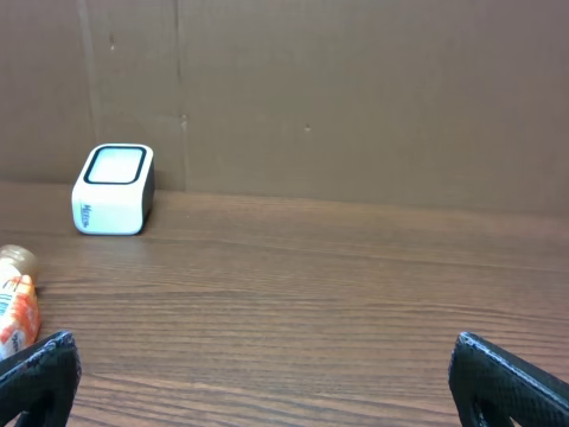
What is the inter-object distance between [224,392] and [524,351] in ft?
0.892

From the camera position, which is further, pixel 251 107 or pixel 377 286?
pixel 251 107

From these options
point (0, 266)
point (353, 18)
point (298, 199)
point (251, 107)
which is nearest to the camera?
point (0, 266)

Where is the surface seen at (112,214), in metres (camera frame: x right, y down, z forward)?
(-0.221, 0.001, 0.479)

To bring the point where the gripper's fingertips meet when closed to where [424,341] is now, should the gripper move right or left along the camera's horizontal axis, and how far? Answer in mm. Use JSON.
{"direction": "right", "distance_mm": 135}

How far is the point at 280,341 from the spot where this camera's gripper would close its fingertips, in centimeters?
26.7

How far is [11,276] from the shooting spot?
0.329m

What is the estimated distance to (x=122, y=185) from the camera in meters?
0.485

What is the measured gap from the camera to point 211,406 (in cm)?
28.3

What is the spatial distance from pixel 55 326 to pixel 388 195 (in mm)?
504

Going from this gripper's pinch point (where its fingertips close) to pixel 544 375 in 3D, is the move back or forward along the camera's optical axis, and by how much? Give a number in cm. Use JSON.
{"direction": "back", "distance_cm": 2.2}

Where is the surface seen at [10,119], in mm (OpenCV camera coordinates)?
(-452, -155, 601)

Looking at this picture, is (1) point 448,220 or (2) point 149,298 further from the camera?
(1) point 448,220

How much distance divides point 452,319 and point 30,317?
38.9 cm

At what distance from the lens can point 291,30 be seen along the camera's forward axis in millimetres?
537

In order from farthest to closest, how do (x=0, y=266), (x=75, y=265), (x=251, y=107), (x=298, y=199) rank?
(x=298, y=199) → (x=251, y=107) → (x=75, y=265) → (x=0, y=266)

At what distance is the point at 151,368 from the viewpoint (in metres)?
0.309

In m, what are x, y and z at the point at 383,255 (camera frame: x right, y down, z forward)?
(0.124, 0.053, 0.495)

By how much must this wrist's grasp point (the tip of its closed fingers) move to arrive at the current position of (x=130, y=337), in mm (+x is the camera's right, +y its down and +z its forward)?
(-132, 77, 243)

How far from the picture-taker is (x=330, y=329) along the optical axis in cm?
36.7

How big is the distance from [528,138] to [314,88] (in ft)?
1.082

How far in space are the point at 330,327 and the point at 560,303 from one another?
0.262 m

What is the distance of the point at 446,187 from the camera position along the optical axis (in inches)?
24.98

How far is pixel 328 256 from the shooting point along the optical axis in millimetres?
483

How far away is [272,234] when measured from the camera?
525mm

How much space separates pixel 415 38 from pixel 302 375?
46.6 centimetres
